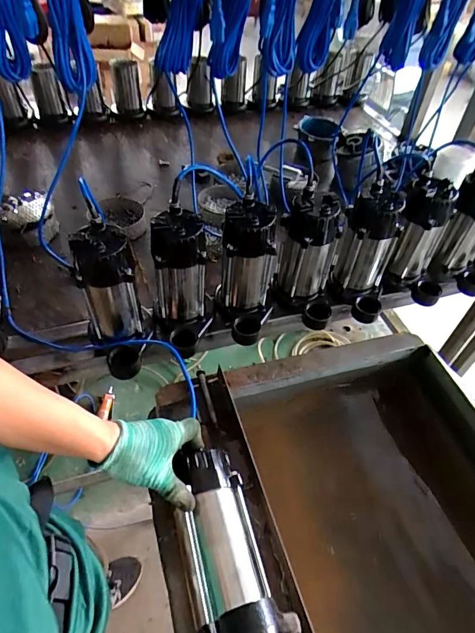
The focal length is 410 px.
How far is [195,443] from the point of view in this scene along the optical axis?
570mm

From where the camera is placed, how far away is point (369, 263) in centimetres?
83.7

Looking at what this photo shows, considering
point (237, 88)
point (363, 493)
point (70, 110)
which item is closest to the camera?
point (363, 493)

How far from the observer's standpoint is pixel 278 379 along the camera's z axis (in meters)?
0.762

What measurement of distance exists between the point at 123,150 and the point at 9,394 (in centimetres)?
102.3

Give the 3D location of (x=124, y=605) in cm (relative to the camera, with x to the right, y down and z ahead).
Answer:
(-31.5, 80.9, 115.1)

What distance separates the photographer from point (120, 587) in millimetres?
1129

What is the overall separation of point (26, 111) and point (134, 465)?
1261 millimetres

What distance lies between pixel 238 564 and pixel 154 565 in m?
0.888

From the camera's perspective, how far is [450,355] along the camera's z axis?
143.7 cm

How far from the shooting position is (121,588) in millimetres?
1128

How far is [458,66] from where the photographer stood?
1119 mm

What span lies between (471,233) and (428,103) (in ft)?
2.586

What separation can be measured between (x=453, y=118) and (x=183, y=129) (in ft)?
3.086

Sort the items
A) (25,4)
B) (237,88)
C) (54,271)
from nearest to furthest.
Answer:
(25,4), (54,271), (237,88)

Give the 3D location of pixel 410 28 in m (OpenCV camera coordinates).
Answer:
(0.399, -0.662, 0.946)

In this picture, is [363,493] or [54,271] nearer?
[363,493]

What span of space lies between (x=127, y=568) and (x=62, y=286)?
84.7 centimetres

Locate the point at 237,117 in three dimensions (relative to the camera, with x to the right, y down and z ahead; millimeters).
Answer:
(-1, -735, 1519)

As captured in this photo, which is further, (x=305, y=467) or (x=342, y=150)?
(x=342, y=150)

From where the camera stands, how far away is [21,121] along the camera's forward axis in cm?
131.8

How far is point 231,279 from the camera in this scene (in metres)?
0.778

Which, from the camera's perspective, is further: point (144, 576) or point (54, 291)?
point (144, 576)
